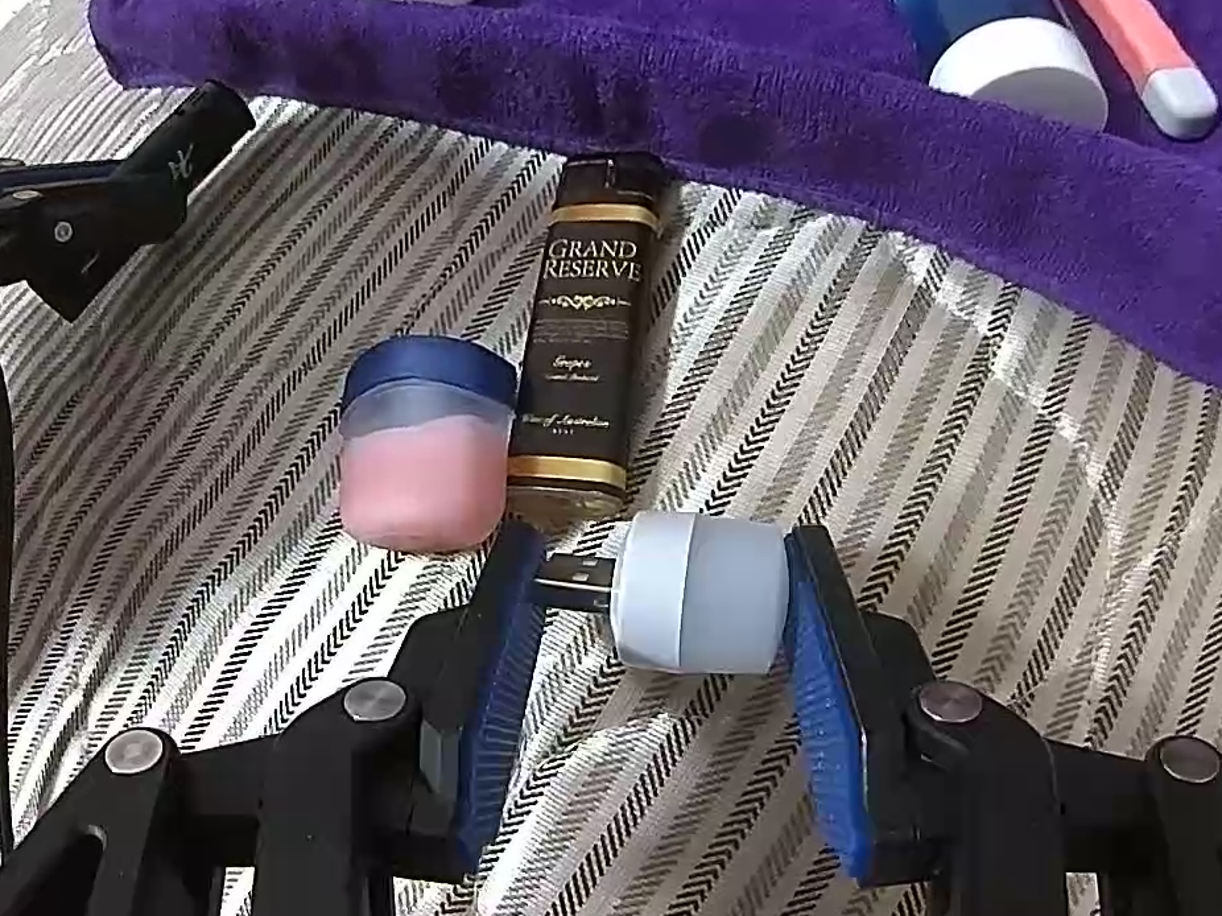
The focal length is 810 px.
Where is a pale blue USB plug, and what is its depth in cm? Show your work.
Location: (694, 594)
Opposite edges: (659, 669), (666, 511)
Size in the image = sqrt((666 - 659)^2 + (669 - 511)^2) = 158 px
True size: about 2.2 cm
Distance from the camera = focal length * true size / size in the image = 810 * 2.2 / 158 = 11.3 cm
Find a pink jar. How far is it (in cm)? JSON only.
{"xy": [426, 446], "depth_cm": 13.4}
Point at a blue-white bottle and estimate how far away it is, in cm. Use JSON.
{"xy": [985, 4], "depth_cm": 14.6}
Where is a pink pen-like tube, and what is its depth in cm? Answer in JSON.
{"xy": [1123, 31], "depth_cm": 16.7}
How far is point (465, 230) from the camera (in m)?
0.183
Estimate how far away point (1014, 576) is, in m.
0.127
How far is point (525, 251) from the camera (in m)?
0.176
